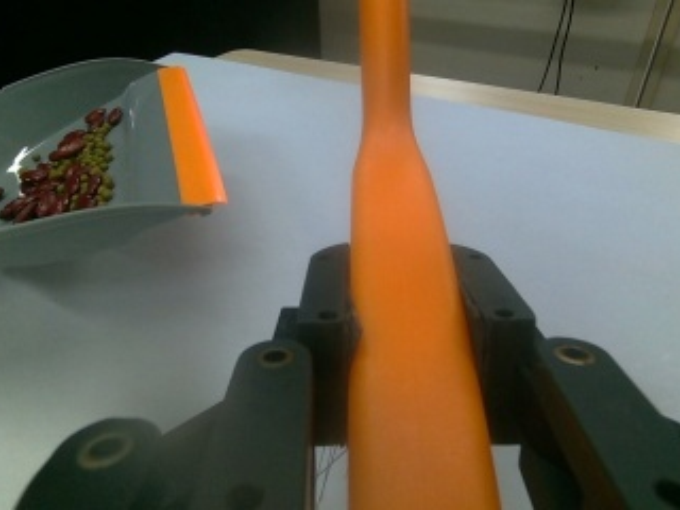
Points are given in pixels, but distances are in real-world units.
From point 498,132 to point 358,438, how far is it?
31.5 centimetres

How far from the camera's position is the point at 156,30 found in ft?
2.970

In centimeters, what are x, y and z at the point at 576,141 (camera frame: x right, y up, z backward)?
(16.8, 8.0, -32.0)

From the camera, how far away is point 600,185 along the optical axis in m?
0.275

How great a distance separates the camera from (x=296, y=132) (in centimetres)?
36.8

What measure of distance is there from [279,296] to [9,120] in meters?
0.201

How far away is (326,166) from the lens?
0.322 meters

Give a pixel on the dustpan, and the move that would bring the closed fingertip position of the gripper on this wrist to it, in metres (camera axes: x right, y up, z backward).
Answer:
(22, 241), offset (-0.135, 0.012, -0.069)

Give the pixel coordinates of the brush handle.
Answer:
[398,181]

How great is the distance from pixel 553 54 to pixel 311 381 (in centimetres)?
143.8

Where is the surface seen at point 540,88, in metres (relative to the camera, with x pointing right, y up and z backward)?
(0.582, 0.483, -1.312)

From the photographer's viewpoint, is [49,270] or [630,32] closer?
[49,270]

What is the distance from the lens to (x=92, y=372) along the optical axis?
20.2 centimetres

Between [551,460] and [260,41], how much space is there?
47.99 inches

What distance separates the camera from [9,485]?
167mm

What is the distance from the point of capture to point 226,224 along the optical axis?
0.280m

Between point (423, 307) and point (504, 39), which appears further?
point (504, 39)

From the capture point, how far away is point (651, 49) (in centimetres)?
114.0
